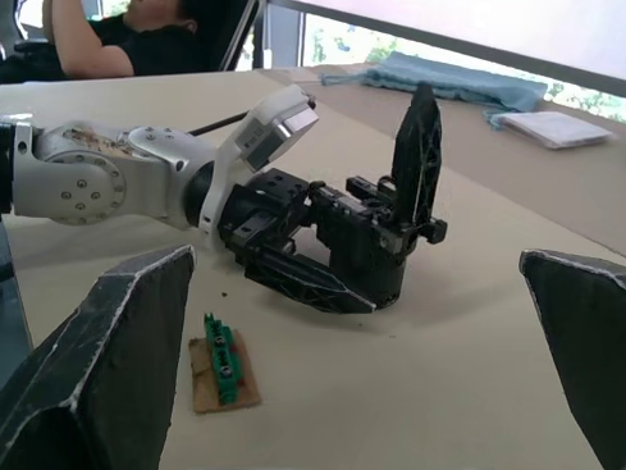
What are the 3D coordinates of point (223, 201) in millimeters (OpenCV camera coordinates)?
(-53, -20, 301)

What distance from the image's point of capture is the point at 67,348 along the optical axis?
6.5cm

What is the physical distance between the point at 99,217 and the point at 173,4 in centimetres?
109.1

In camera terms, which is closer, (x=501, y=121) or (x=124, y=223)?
(x=124, y=223)

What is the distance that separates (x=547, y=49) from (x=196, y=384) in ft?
3.197

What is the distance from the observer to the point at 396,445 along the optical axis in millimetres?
224

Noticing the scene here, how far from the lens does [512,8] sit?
3.276 feet

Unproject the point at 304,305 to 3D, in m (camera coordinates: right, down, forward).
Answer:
(-0.005, 0.041, 0.302)

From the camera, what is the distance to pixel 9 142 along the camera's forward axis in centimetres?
29.1

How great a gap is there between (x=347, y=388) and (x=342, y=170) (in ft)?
0.895

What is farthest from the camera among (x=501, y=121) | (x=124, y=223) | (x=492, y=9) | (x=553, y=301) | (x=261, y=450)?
(x=492, y=9)

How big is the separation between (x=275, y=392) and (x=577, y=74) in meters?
0.911

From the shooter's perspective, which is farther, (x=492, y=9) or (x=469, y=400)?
(x=492, y=9)

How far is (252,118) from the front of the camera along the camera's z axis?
0.898 feet

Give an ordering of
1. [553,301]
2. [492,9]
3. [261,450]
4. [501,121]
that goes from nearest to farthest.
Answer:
[553,301] < [261,450] < [501,121] < [492,9]

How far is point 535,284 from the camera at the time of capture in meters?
0.102

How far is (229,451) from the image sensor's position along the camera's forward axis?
0.712 ft

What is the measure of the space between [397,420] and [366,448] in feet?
0.072

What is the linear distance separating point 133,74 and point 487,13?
788 millimetres

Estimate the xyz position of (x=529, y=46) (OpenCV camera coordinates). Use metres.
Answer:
(0.436, -0.379, 0.976)

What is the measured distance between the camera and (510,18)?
100.4 cm

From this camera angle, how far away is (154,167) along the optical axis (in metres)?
0.315
